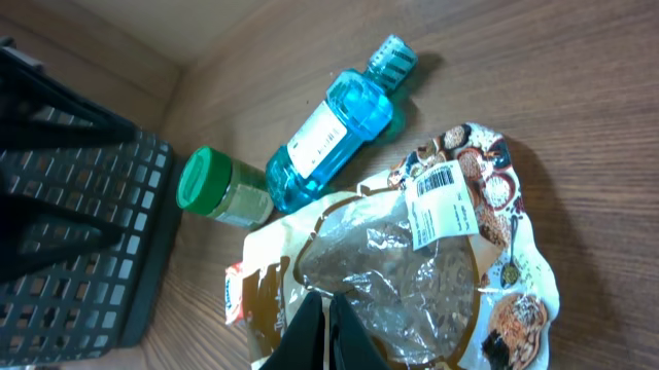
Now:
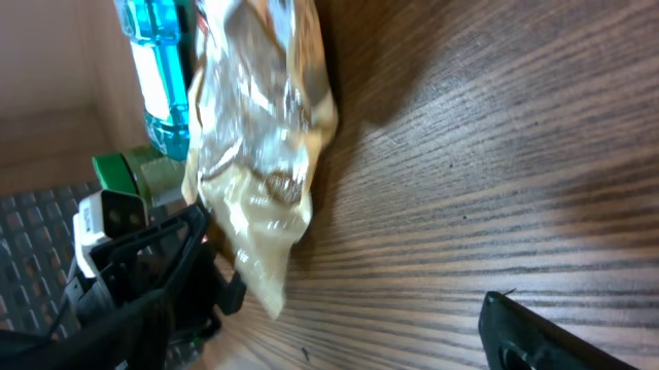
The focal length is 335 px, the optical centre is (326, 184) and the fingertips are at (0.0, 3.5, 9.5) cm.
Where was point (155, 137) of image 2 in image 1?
[280, 179]
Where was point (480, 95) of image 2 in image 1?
out of view
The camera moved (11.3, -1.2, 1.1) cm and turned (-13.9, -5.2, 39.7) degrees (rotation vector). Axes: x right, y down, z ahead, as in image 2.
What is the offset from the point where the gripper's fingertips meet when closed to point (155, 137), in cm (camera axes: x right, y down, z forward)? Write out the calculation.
Match in image 1: (280, 179)
Lens distortion: small
Without the rotation = (280, 179) rotated by (13.9, 5.2, -39.7) degrees = (288, 124)
Disparity in x = 288 − 155 = 133 px
Pixels from centre = 288 − 326 = -38 px
Depth = (focal length × move right − pixels from centre × move ahead) / disparity = (335 × 11.3 − (-38) × 1.1) / 133 = (3785.5 − (-41.8)) / 133 = 3827.3 / 133 = 28.8 cm
Right of the camera = (x − centre x) × depth / focal length = (155 − 326) × 28.8 / 335 = -14.7 cm
Down from the camera = (y − centre y) × depth / focal length = (137 − 184) × 28.8 / 335 = -4.0 cm
From the fingertips = (right, down, depth) − fingertips = (-14.7, -4.0, 28.8) − (0.0, 3.5, 9.5) = (-14.7, -7.5, 19.3) cm
If I closed now, would that point be between the fingertips? no
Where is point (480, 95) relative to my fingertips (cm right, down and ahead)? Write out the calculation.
Match in image 1: out of view, so can't triangulate
Depth ≈ 10.4 cm
Right of the camera = (x − centre x) × depth / focal length = (480 − 326) × 10.4 / 335 = 4.8 cm
Down from the camera = (y − centre y) × depth / focal length = (95 − 184) × 10.4 / 335 = -2.8 cm
From the fingertips = (right, down, depth) − fingertips = (4.8, -2.8, 10.4) − (0.0, 3.5, 9.5) = (4.8, -6.3, 0.9) cm
If I closed now, would that point be between the fingertips? no
